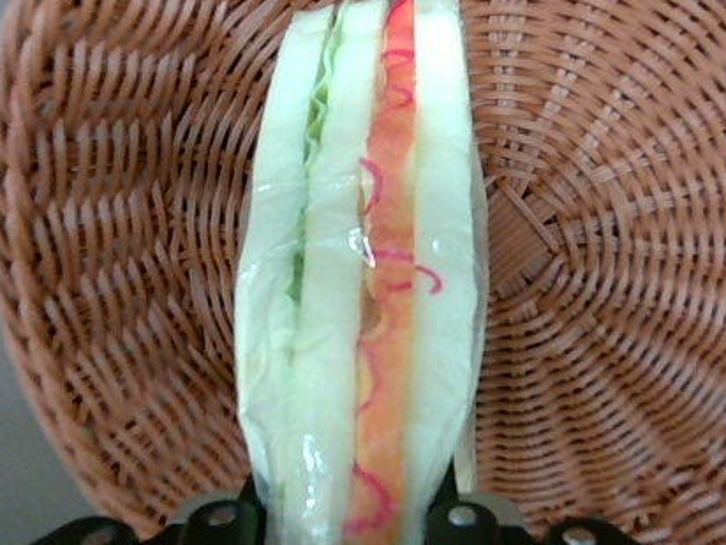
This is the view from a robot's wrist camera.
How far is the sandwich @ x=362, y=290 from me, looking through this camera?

I'd say 13.5 cm.

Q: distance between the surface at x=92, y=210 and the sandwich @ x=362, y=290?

About 11.7 cm.

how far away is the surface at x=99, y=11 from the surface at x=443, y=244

Best guess: 11.9 cm.

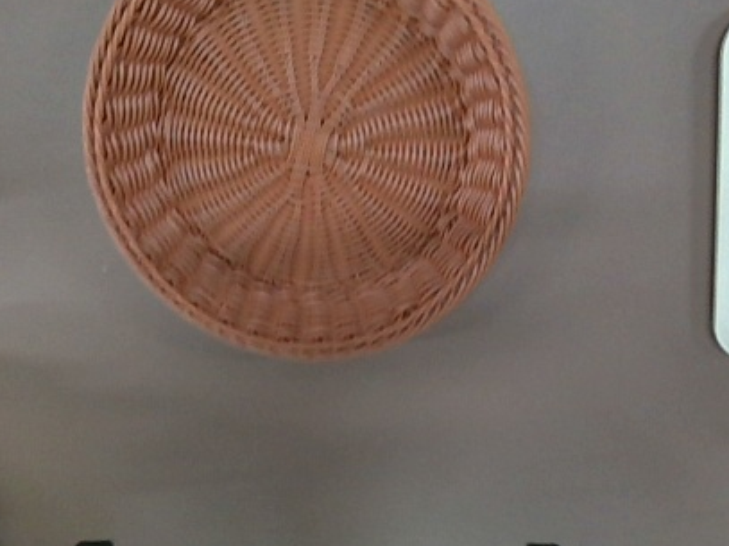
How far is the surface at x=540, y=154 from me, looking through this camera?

I'd say 51.1 cm.

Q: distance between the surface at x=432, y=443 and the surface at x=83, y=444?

About 30.0 cm.

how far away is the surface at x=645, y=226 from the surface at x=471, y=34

Best guess: 20.0 cm.

